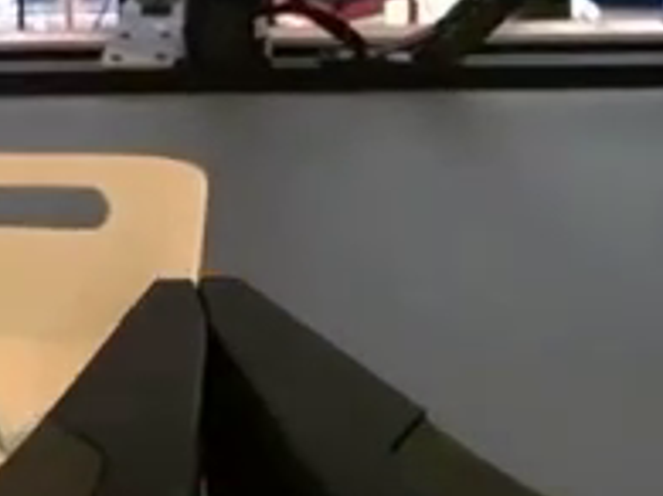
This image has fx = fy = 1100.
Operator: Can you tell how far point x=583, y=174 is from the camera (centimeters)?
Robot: approximately 63.1 cm
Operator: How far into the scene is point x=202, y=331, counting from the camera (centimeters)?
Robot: approximately 9.2 cm
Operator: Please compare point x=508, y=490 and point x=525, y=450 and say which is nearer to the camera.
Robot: point x=508, y=490
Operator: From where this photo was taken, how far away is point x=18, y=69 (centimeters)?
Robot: approximately 72.9 cm
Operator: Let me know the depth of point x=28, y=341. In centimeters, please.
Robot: approximately 44.1 cm
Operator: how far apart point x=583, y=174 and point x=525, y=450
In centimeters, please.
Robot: approximately 25.6 cm
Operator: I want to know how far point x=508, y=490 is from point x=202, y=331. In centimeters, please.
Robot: approximately 3.1 cm
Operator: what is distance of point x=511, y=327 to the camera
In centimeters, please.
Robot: approximately 48.3 cm
